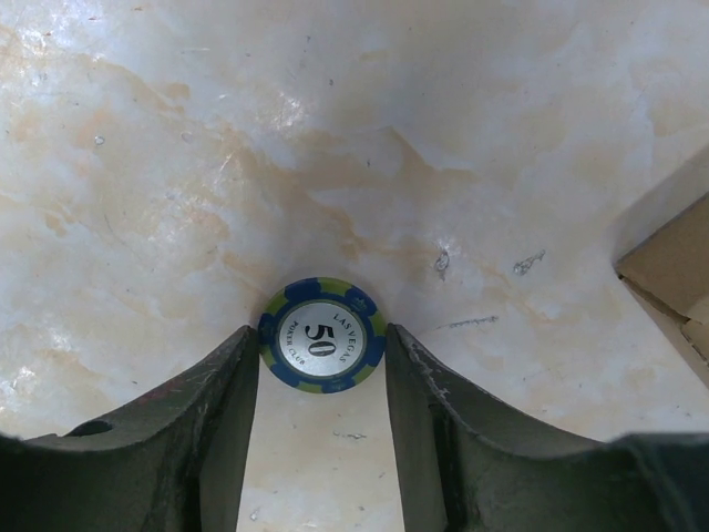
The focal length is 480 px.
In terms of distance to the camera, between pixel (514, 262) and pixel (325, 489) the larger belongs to pixel (325, 489).
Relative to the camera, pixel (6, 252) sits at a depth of 13.8cm.
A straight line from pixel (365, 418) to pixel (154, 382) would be 7.1cm long.
